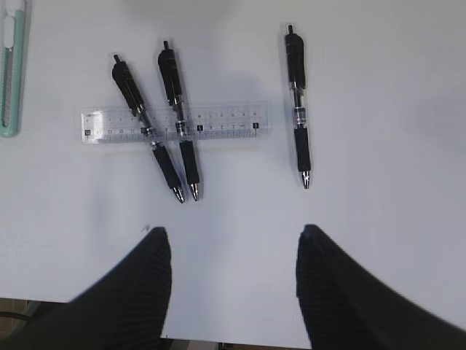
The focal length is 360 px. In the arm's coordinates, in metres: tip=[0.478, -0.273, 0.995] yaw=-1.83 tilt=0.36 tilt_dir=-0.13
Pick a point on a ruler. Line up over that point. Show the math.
Ruler: at (104, 125)
Where the gripper would land: (237, 173)
Gap right in the picture ≈ -0.121 m
Gap up in the picture ≈ 0.044 m
Picture right, in the arm's axes = (cos(yaw), sin(yaw)) = (cos(-1.83), sin(-1.83)) = (-0.256, -0.967)
Picture up, in the arm's axes = (-sin(yaw), cos(yaw)) = (0.967, -0.256)
Move = gap right * picture right + gap up * picture up = -0.121 * (-0.256, -0.967) + 0.044 * (0.967, -0.256) = (0.074, 0.106) m
New position = tip + move = (0.478, -0.273) + (0.074, 0.106) = (0.552, -0.167) m
Length of the move = sqrt(0.074^2 + 0.106^2) = 0.129 m
Lined up before the move (within 0.02 m)? 0.129 >= 0.02, so no
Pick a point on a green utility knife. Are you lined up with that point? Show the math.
Green utility knife: at (13, 21)
Where the gripper would land: (237, 173)
Gap right in the picture ≈ -0.203 m
Gap up in the picture ≈ 0.139 m
Picture right, in the arm's axes = (cos(yaw), sin(yaw)) = (cos(-1.83), sin(-1.83)) = (-0.256, -0.967)
Picture up, in the arm's axes = (-sin(yaw), cos(yaw)) = (0.967, -0.256)
Move = gap right * picture right + gap up * picture up = -0.203 * (-0.256, -0.967) + 0.139 * (0.967, -0.256) = (0.186, 0.161) m
New position = tip + move = (0.478, -0.273) + (0.186, 0.161) = (0.664, -0.112) m
Length of the move = sqrt(0.186^2 + 0.161^2) = 0.246 m
Lined up (within 0.02 m)? 0.246 >= 0.02, so no
